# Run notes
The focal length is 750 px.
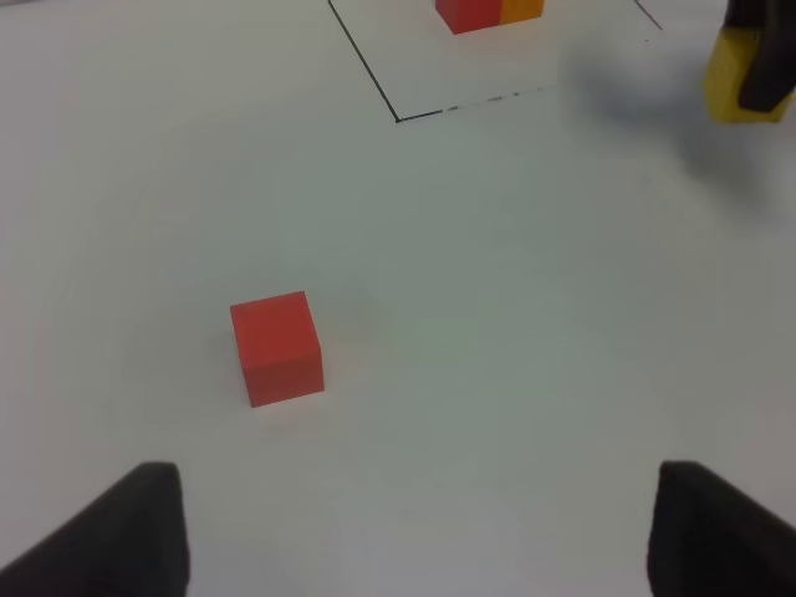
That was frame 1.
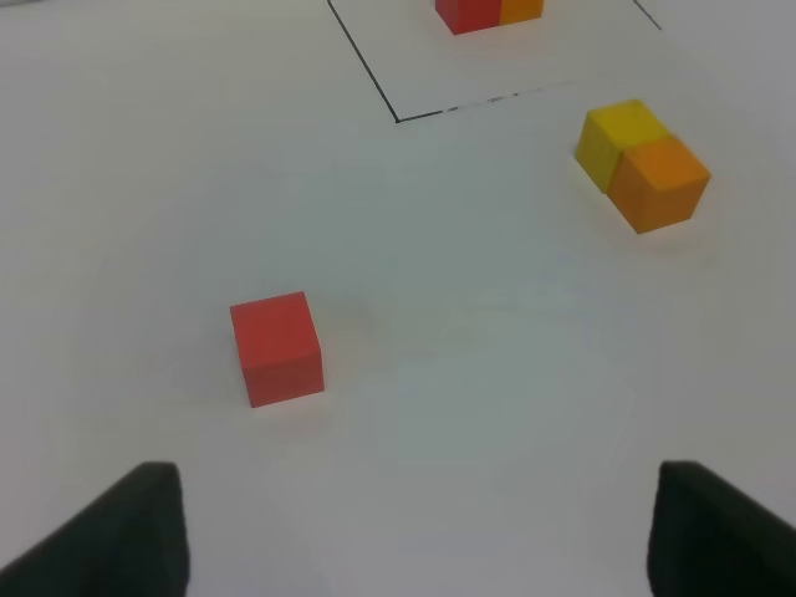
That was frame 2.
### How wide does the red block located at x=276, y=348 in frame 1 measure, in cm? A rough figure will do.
4 centimetres

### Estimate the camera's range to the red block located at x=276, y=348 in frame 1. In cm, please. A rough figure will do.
38 centimetres

